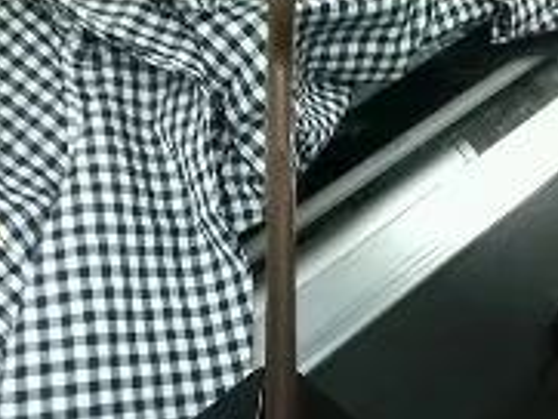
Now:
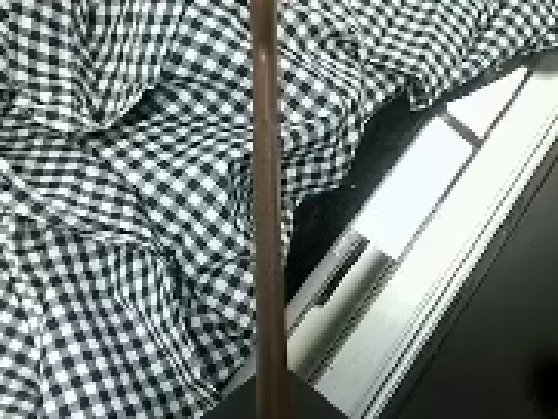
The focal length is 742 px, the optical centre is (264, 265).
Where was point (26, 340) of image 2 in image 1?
[60, 146]
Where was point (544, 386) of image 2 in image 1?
[555, 327]
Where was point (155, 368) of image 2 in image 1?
[176, 204]
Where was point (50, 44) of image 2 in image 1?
out of view
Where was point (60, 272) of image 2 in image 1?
[108, 91]
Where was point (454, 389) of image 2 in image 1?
[463, 305]
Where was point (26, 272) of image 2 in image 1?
[77, 85]
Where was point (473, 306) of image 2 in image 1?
[503, 234]
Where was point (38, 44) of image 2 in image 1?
out of view
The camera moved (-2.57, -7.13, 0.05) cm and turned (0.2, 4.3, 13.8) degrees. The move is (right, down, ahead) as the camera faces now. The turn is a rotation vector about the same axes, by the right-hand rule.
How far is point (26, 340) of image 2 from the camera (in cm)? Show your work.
Match in image 1: (60, 146)
Lens distortion: small
With the camera's turn undone = (60, 146) rotated by (-0.2, -4.3, -13.8) degrees = (-24, 206)
Disparity in y = 206 − 340 = -134 px
Pixels from centre = 206 − 265 = -59 px
Depth = (focal length × move down − pixels from centre × move ahead) / disparity = (742 × (-7.13) − (-59) × 0.05) / (-134) = (-5290.46 − (-2.95)) / (-134) = -5287.51 / (-134) = 39.5 cm
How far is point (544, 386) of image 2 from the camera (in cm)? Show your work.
Match in image 1: (555, 327)
Lens distortion: small
With the camera's turn undone = (555, 327) rotated by (-0.2, -4.3, -13.8) degrees = (499, 265)
Disparity in y = 265 − 386 = -121 px
Pixels from centre = 265 − 265 = 0 px
Depth = (focal length × move down − pixels from centre × move ahead) / disparity = (742 × (-7.13) − 0 × 0.05) / (-121) = (-5290.46 − 0) / (-121) = -5290.46 / (-121) = 43.7 cm
